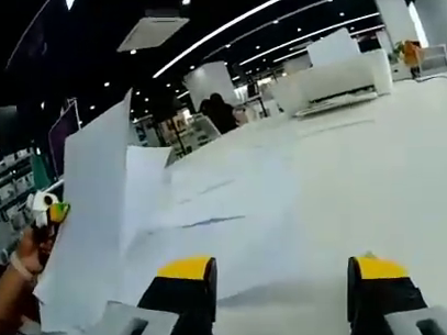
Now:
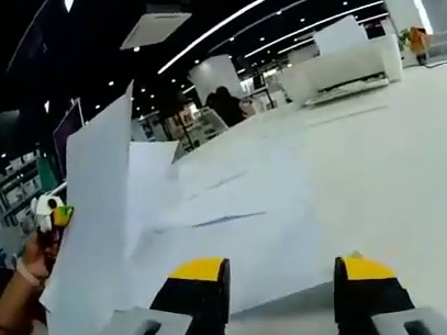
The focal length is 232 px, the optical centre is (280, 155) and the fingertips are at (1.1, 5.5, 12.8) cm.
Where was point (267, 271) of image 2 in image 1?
[249, 270]
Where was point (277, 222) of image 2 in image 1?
[264, 225]
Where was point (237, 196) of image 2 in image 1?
[227, 200]
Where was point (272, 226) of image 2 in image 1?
[259, 229]
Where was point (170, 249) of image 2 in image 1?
[162, 249]
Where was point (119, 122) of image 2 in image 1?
[117, 127]
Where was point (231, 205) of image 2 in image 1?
[220, 209]
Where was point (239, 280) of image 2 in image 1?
[224, 277]
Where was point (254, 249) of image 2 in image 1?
[240, 250]
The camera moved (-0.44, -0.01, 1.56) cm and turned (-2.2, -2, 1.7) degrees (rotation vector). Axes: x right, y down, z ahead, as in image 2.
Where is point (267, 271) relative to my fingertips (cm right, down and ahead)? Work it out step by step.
Same point in image 1: (249, 270)
Lens distortion: too large to triangulate
Estimated depth ≈ 13.9 cm
Right of the camera ≈ -0.9 cm
Down from the camera ≈ 7.7 cm
From the fingertips = (right, down, depth) - fingertips = (-0.9, 7.7, 13.9) - (1.1, 5.5, 12.8) = (-2.0, 2.2, 1.1) cm
Between the fingers? no
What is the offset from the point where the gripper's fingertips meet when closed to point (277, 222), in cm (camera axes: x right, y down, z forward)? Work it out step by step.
Same point in image 1: (264, 225)
Lens distortion: small
Without the rotation = (264, 225) rotated by (2.2, 2, -1.7) degrees = (274, 216)
Shift in y = 216 - 222 = -6 px, too small to triangulate
Estimated depth ≈ 19.4 cm
Right of the camera ≈ -0.3 cm
Down from the camera ≈ 5.8 cm
From the fingertips = (right, down, depth) - fingertips = (-0.3, 5.8, 19.4) - (1.1, 5.5, 12.8) = (-1.4, 0.3, 6.6) cm
Between the fingers? no
